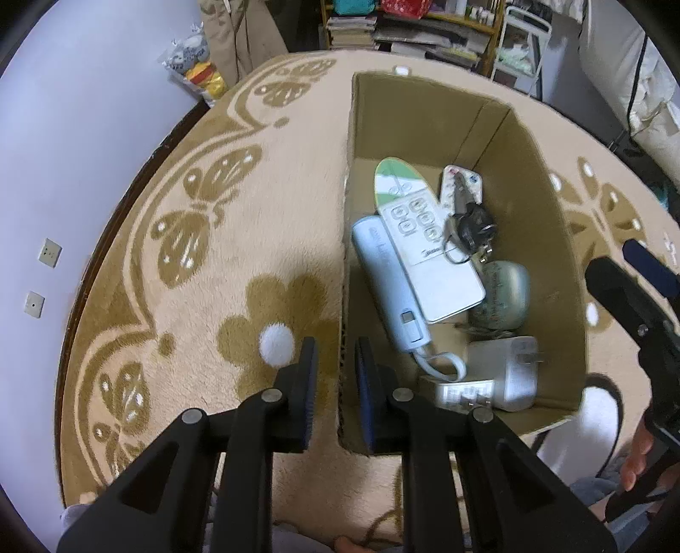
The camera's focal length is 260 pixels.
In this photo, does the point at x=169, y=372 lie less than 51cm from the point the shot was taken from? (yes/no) Yes.
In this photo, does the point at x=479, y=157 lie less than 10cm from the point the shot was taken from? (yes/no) No.
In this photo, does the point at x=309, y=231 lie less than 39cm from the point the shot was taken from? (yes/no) Yes.
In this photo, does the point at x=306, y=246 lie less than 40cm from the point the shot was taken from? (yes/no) Yes.
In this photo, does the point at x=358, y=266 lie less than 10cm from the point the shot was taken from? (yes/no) No.
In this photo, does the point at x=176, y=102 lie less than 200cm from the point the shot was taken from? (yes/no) Yes.
